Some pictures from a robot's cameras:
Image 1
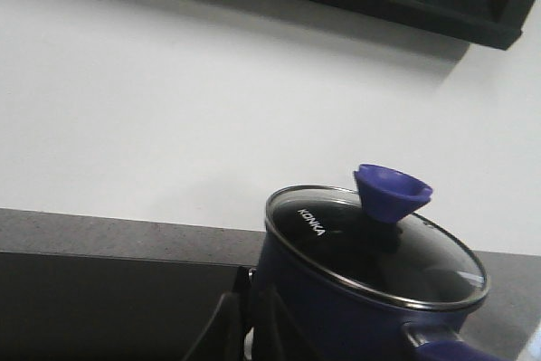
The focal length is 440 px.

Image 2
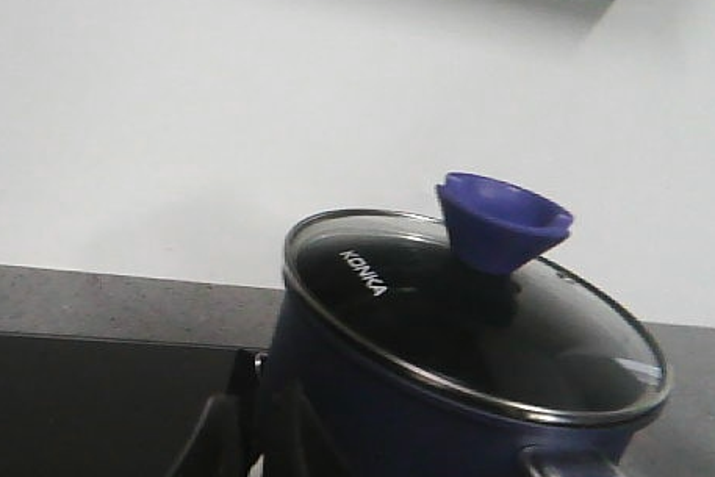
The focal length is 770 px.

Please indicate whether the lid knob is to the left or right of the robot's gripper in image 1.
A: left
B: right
B
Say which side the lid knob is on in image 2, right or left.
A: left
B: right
B
